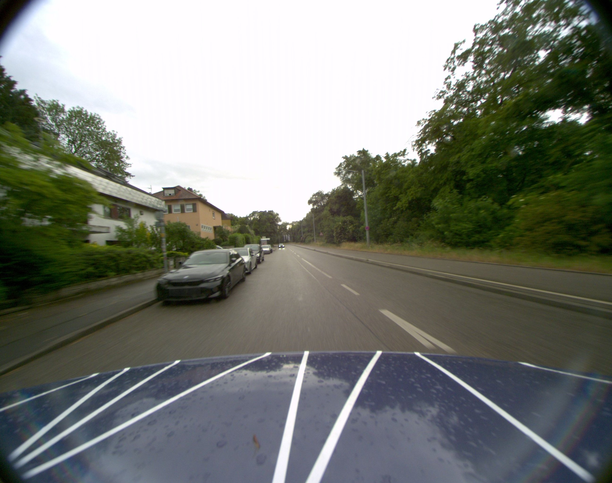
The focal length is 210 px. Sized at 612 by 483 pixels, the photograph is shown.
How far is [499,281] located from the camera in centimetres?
664

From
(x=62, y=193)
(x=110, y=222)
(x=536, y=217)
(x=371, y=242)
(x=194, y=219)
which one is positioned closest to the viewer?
(x=62, y=193)

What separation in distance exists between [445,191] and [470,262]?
931 cm

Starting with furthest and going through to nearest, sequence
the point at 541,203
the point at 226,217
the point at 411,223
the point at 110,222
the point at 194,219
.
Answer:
the point at 226,217
the point at 194,219
the point at 411,223
the point at 110,222
the point at 541,203

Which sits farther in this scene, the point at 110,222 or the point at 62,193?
the point at 110,222

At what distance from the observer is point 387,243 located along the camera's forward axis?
72.5 ft

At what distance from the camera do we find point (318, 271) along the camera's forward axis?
11821 millimetres

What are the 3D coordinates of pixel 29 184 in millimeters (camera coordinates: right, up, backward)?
(-7272, 1551, -5619)

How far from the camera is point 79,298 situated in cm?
698

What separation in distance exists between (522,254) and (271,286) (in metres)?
11.1

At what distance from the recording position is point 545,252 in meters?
8.58

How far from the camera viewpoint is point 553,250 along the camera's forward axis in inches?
337

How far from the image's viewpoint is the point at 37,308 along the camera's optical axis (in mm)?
5793

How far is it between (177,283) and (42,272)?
3.90 metres

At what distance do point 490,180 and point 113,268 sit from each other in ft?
79.0

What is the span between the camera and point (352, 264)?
14.5m

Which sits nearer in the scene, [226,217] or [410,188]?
[410,188]

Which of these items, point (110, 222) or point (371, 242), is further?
point (371, 242)

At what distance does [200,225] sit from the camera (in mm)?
31685

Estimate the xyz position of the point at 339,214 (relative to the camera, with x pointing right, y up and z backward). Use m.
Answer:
(7.30, 6.49, -48.23)

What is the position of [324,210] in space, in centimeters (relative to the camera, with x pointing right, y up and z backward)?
(556, 1066, -6849)

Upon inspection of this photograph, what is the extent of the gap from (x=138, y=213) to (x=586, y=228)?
27.1m

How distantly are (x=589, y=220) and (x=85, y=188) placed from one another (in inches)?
663
